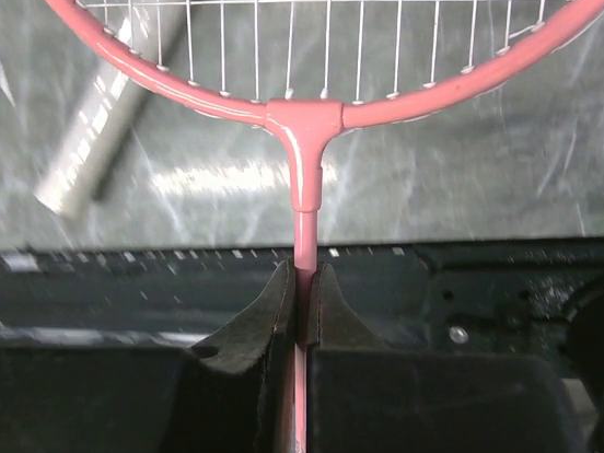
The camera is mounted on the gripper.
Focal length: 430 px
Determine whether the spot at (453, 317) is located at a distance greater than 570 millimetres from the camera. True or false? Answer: false
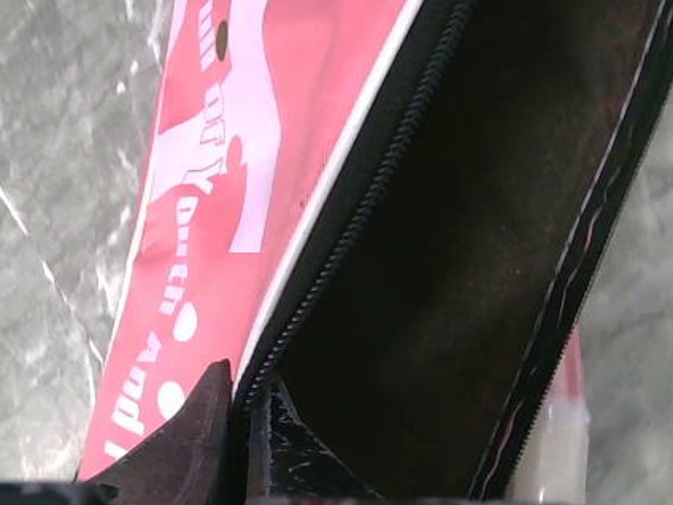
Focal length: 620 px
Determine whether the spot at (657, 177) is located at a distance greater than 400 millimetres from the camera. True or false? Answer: false
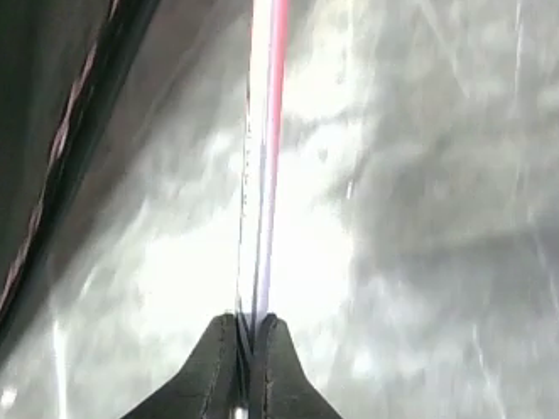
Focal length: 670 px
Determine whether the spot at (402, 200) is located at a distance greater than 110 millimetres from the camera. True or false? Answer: true
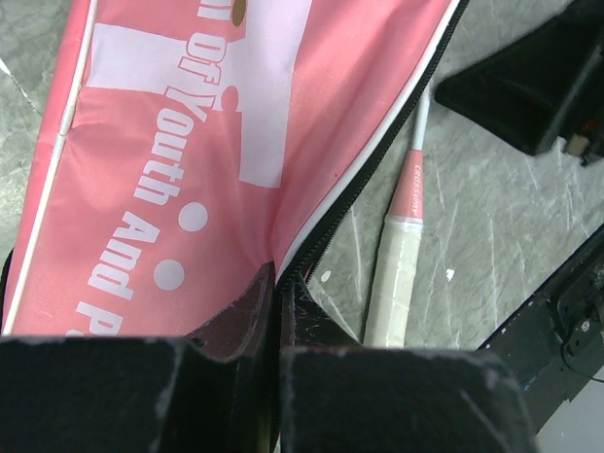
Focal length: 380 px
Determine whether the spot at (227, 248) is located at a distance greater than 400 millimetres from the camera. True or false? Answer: false
